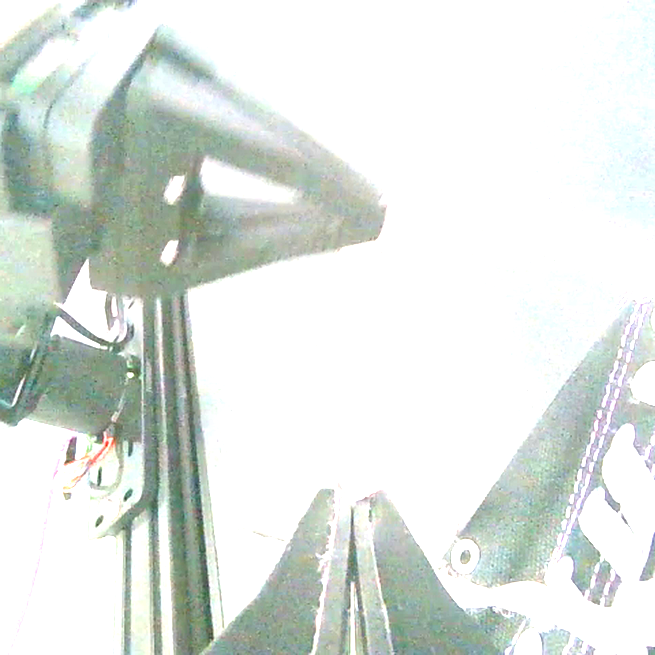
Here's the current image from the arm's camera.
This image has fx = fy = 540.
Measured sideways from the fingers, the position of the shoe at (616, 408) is 66mm to the right.
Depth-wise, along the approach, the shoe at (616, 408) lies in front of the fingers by 40mm.
